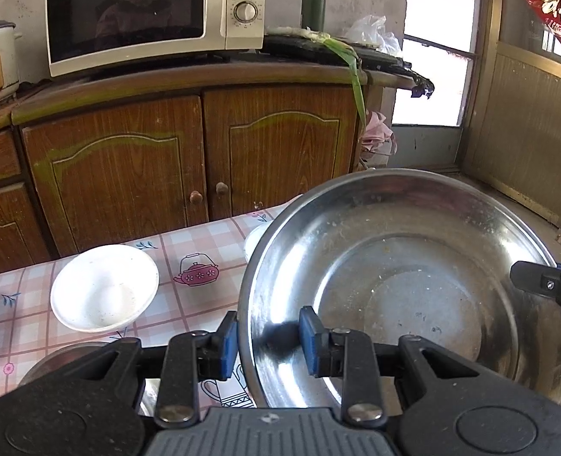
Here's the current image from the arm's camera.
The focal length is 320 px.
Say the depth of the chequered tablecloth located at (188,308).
0.410 meters
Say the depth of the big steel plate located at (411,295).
0.183 meters
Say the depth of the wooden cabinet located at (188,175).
0.652 meters
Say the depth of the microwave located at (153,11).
0.501 meters
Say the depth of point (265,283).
0.163 meters
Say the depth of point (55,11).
0.406 meters
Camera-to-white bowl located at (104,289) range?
0.404 meters
